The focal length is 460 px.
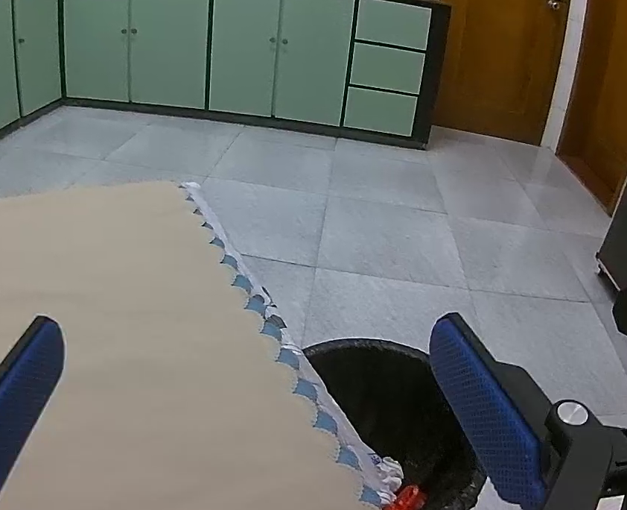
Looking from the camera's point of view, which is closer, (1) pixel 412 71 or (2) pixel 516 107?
(1) pixel 412 71

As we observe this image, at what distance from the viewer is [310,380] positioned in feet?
1.22

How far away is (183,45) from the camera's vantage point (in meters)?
2.07

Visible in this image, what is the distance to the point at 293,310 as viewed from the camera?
1196 mm

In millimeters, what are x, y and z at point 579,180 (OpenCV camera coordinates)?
(1527, -358, 2255)

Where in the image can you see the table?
(24, 314)

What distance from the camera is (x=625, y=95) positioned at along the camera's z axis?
1966 millimetres

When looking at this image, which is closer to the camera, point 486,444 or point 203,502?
point 486,444

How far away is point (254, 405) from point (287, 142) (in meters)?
1.93

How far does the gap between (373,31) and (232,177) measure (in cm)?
98.1

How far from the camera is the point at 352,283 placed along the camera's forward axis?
1.31 m

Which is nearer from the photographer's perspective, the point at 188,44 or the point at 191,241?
the point at 191,241

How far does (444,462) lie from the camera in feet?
2.11

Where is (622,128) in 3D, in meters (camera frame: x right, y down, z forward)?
(1.719, -0.595, 2.013)

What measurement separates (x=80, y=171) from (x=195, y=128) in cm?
69.5

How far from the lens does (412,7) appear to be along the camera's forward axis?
188.0 cm

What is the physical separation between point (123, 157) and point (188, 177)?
345 mm

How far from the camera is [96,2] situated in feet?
6.40
